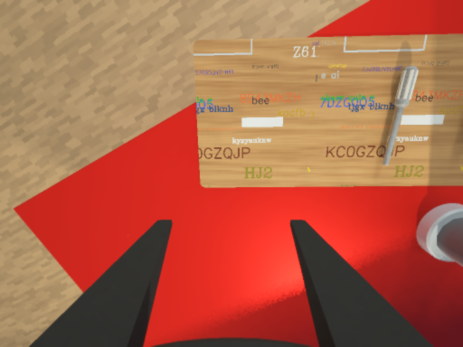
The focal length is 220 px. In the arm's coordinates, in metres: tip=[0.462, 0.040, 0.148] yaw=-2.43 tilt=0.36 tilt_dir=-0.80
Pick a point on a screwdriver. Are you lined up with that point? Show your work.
Screwdriver: at (400, 105)
Going straight down, the gripper lands at: (234, 156)
Offset right in the image ≈ 0.219 m
Offset up in the image ≈ 0.070 m
Image right, in the arm's axes = (cos(yaw), sin(yaw)) = (cos(-2.43), sin(-2.43)) = (-0.757, -0.653)
Image up, in the arm's axes = (-sin(yaw), cos(yaw)) = (0.653, -0.757)
Move = offset right × image right + offset up × image up = 0.219 × (-0.757, -0.653) + 0.070 × (0.653, -0.757) = (-0.120, -0.196) m
New position = tip + move = (0.462, 0.040) + (-0.120, -0.196) = (0.342, -0.156) m
Length of the move = √((-0.120)² + (-0.196)²) = 0.230 m
Lined up (within 0.02 m)? 0.230 ≥ 0.02, so no
